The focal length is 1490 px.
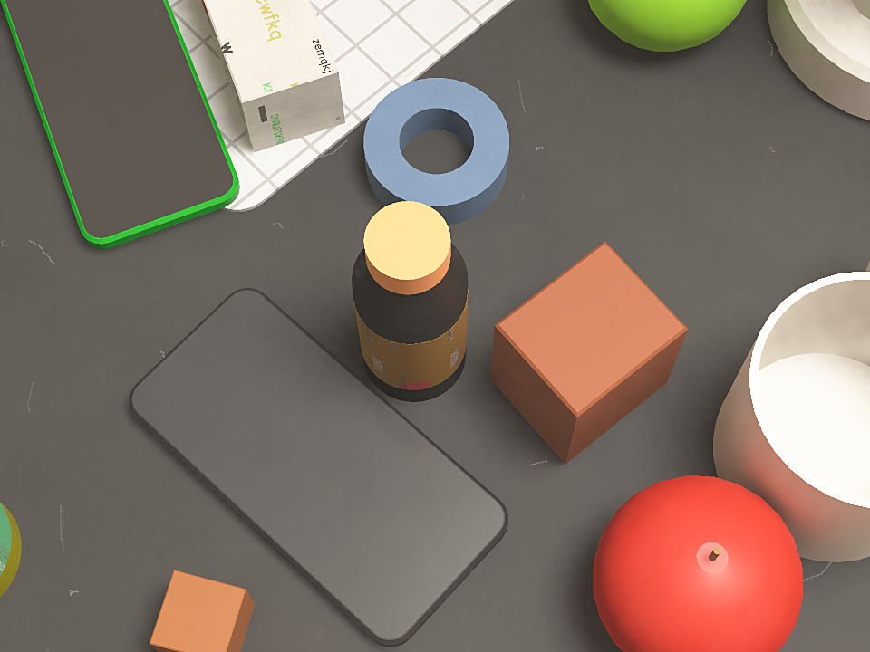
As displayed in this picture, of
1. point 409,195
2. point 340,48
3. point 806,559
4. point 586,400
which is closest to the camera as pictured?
point 586,400

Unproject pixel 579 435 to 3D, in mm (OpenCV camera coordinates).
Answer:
(55, 42, 569)

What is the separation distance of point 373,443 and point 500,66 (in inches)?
7.36

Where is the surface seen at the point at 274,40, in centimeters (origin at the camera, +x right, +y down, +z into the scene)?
(-6.7, -11.9, 61.9)

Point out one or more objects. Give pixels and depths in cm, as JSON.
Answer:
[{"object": "bottle", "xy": [410, 302], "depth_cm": 52.6}, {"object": "block", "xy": [585, 351], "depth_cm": 55.0}]

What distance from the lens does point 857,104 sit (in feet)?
2.110

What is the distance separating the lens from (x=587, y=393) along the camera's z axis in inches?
21.40

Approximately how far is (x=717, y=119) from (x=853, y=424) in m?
0.149

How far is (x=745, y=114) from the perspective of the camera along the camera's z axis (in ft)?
2.153

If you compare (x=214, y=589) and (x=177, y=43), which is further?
(x=177, y=43)

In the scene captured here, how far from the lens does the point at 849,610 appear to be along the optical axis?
574mm

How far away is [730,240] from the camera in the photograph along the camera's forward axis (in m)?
0.634

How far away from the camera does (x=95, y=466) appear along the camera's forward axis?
1.965 ft

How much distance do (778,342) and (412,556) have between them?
165mm

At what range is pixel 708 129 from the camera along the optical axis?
2.145 feet

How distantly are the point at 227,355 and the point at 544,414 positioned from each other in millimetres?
133

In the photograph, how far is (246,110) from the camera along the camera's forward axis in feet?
2.021

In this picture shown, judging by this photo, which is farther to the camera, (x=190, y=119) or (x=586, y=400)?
(x=190, y=119)
